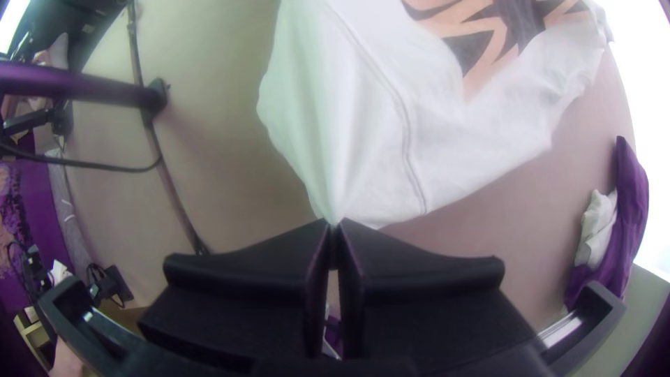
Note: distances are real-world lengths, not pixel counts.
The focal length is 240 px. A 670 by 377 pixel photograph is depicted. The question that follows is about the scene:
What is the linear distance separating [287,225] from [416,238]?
0.424 ft

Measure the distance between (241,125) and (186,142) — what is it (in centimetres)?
7.6

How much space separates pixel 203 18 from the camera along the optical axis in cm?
22.5

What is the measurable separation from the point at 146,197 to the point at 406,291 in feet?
1.14

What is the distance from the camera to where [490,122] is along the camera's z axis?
19.4 centimetres

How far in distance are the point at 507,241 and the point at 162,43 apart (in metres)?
0.50

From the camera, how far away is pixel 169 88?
0.23 m

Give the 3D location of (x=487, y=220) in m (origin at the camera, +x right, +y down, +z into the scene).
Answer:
(0.161, 0.065, 0.212)

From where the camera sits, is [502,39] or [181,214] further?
[181,214]

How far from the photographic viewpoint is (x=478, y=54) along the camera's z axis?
0.20 metres

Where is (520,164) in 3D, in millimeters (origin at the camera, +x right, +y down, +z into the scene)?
(195, 5, 199)

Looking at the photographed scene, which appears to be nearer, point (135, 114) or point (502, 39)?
point (502, 39)

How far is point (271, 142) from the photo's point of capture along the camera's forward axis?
0.23 metres

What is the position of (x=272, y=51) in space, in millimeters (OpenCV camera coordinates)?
(-65, -111, 221)

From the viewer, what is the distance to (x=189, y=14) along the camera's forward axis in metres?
0.23

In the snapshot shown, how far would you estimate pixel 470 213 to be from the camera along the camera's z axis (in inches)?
8.41

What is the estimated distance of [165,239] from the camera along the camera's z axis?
25.0 centimetres

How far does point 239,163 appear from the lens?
23.1cm

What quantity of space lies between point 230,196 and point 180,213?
0.08m

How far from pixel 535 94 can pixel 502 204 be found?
0.13 meters
